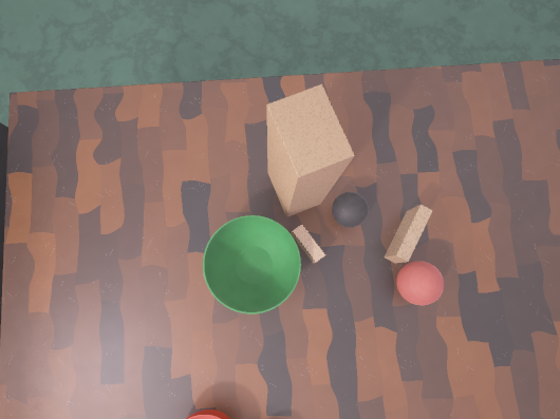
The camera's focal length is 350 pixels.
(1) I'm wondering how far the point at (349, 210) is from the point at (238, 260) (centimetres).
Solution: 19.1
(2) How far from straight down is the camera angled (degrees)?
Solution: 11
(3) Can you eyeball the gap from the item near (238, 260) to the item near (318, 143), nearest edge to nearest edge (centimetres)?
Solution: 2.5
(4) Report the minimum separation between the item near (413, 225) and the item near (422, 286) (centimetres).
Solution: 0.7
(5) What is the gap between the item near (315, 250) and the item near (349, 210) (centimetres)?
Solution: 4.7
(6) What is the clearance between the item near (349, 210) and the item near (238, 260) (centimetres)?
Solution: 8.1
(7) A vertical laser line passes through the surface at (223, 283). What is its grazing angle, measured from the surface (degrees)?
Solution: 36
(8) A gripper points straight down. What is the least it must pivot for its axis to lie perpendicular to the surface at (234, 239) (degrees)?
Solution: 51
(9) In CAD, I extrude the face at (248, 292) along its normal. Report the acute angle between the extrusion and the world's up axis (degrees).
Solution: 45
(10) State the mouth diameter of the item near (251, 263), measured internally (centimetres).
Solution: 13.5
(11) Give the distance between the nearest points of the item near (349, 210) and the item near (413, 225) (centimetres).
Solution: 6.0
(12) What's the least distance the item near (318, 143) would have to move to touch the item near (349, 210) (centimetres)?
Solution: 1.6
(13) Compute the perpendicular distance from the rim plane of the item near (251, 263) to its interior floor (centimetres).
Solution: 6.4
